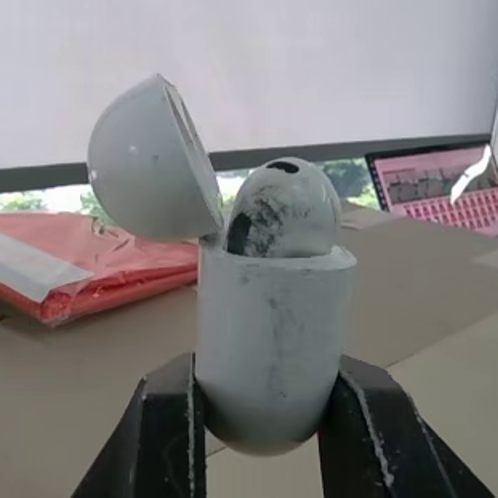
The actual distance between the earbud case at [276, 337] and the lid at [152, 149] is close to 1 inch.
